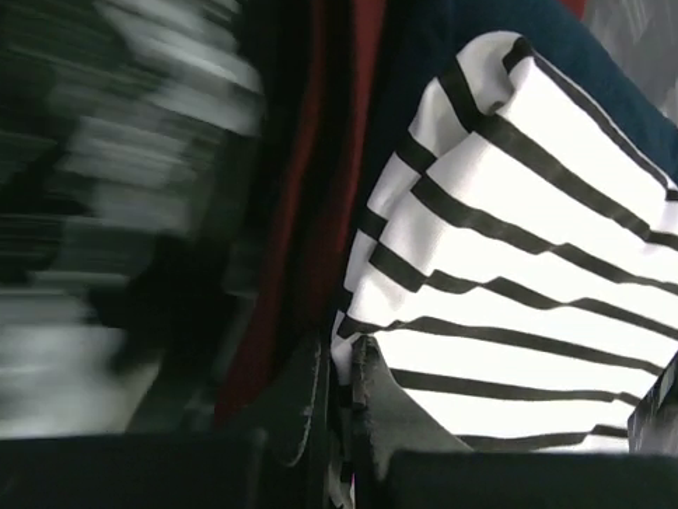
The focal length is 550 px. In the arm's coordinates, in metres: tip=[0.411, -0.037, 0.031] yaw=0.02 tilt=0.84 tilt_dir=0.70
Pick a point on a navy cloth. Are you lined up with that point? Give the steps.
Navy cloth: pixel (458, 10)
Spot straight below the gripper: (301, 324)
Offset right in the picture: about 0.049 m
Offset up in the picture: about 0.087 m
Picture right, in the arm's axes = (cos(yaw), sin(yaw)) = (cos(0.02), sin(0.02)) = (1.000, 0.020)
Picture up, in the arm's axes = (-sin(yaw), cos(yaw)) = (-0.020, 1.000)
Move = offset right * picture right + offset up * picture up = 0.049 * (1.000, 0.020) + 0.087 * (-0.020, 1.000) = (0.047, 0.088) m
New position = tip + move = (0.411, -0.037) + (0.047, 0.088) = (0.458, 0.051) m
Distance to move = sqrt(0.047^2 + 0.088^2) = 0.100 m
Lined up (within 0.02 m)? 0.100 >= 0.02, so no
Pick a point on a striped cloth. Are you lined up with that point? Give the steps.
Striped cloth: pixel (468, 293)
Spot straight below the gripper: (301, 324)
Offset right in the picture: about 0.030 m
Offset up in the picture: about 0.014 m
Picture right, in the arm's axes = (cos(yaw), sin(yaw)) = (cos(0.02), sin(0.02)) = (1.000, 0.020)
Picture up, in the arm's axes = (-sin(yaw), cos(yaw)) = (-0.020, 1.000)
Move = offset right * picture right + offset up * picture up = 0.030 * (1.000, 0.020) + 0.014 * (-0.020, 1.000) = (0.030, 0.015) m
New position = tip + move = (0.411, -0.037) + (0.030, 0.015) = (0.441, -0.022) m
Distance to move = sqrt(0.030^2 + 0.015^2) = 0.034 m
Lined up (within 0.02 m)? 0.034 >= 0.02, so no
